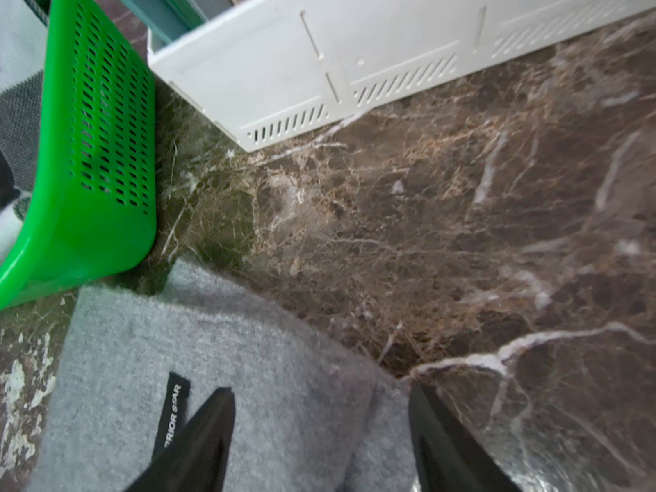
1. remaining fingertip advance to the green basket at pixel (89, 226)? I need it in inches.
4 inches
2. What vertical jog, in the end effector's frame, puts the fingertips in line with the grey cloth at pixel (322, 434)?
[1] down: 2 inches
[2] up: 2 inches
[1] down: 2 inches
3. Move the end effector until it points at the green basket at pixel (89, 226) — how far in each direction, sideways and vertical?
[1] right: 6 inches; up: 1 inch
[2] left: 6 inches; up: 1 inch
[2] left: 6 inches; up: 1 inch
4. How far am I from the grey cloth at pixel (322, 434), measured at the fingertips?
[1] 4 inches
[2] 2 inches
[2] 2 inches
